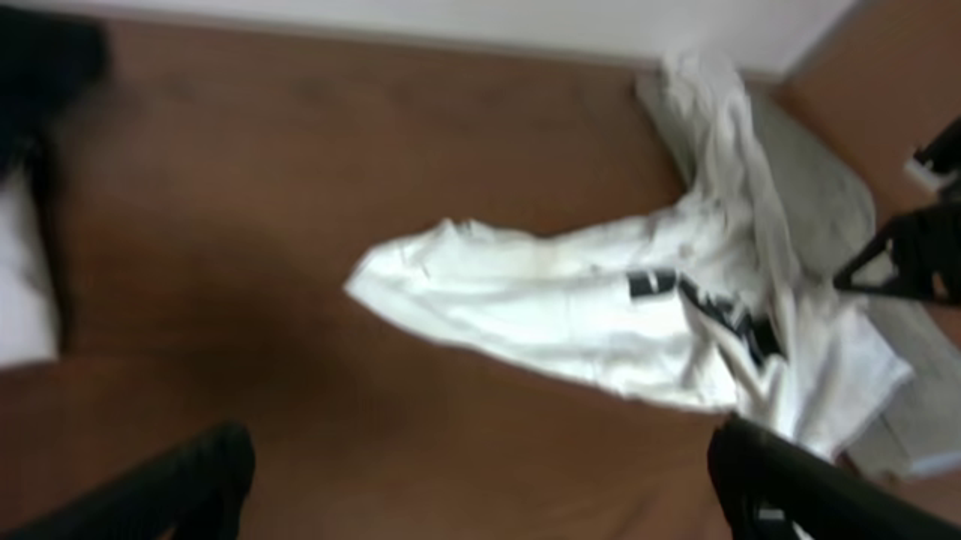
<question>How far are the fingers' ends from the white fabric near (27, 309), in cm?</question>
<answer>It measures 27.2 centimeters.</answer>
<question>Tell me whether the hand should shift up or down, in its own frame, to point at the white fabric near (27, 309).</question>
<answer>Go down.</answer>
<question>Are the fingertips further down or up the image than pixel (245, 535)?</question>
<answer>The fingertips are further up in the image.</answer>
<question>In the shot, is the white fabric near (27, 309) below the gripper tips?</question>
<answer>No.</answer>
